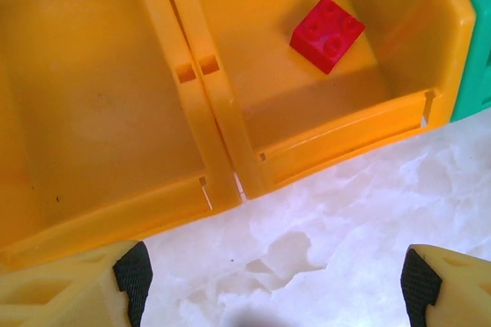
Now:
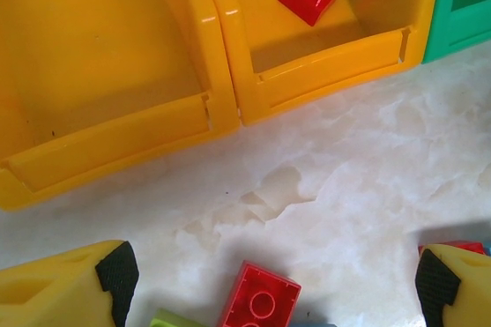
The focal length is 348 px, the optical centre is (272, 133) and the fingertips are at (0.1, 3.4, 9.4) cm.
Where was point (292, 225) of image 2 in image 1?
[300, 295]
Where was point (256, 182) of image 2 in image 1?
[262, 248]
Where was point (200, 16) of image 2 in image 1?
[190, 110]
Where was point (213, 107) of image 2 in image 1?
[211, 190]
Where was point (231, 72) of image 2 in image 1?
[229, 157]
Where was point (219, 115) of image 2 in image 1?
[219, 195]
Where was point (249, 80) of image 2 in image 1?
[250, 161]
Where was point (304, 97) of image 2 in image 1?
[313, 169]
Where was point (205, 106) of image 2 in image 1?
[203, 189]
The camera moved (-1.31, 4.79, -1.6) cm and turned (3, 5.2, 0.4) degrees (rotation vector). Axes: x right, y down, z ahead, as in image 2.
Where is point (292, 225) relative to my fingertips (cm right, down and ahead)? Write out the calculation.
In image 1: (300, 295)
Lens distortion: small
With the camera's turn undone = (300, 295) rotated by (-3, -5.2, -0.4) degrees = (270, 317)
Disparity in y = 317 − 225 = 92 px
Pixels from centre = 317 − 133 = 184 px
Depth = (focal length × move down − pixels from centre × move ahead) / disparity = (348 × 4.79 − 184 × (-1.6)) / 92 = (1666.92 − (-294.4)) / 92 = 1961.32 / 92 = 21.3 cm
Right of the camera = (x − centre x) × depth / focal length = (292 − 272) × 21.3 / 348 = 1.2 cm
Down from the camera = (y − centre y) × depth / focal length = (225 − 133) × 21.3 / 348 = 5.6 cm
Offset = (right, down, depth) − fingertips = (1.2, 5.6, 21.3) − (0.1, 3.4, 9.4) = (1.1, 2.2, 11.9) cm
Between the fingers? no
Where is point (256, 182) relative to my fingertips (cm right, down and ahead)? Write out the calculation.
In image 1: (262, 248)
Lens distortion: small
With the camera's turn undone = (262, 248) rotated by (-3, -5.2, -0.4) degrees = (231, 270)
Disparity in y = 270 − 182 = 88 px
Pixels from centre = 270 − 133 = 137 px
Depth = (focal length × move down − pixels from centre × move ahead) / disparity = (348 × 4.79 − 137 × (-1.6)) / 88 = (1666.92 − (-219.2)) / 88 = 1886.12 / 88 = 21.4 cm
Right of the camera = (x − centre x) × depth / focal length = (256 − 272) × 21.4 / 348 = -1.0 cm
Down from the camera = (y − centre y) × depth / focal length = (182 − 133) × 21.4 / 348 = 3.0 cm
Offset = (right, down, depth) − fingertips = (-1.0, 3.0, 21.4) − (0.1, 3.4, 9.4) = (-1.1, -0.4, 12.0) cm
Between the fingers? no
